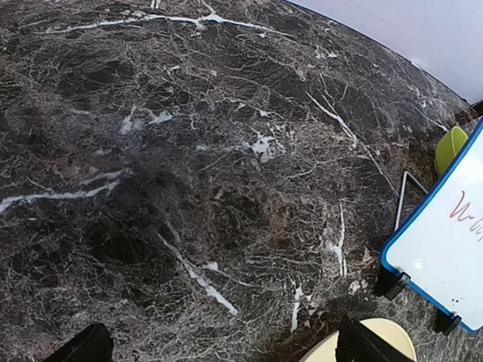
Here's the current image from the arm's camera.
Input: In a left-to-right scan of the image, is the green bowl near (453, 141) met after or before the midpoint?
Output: after
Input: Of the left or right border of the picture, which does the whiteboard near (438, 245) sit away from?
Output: left
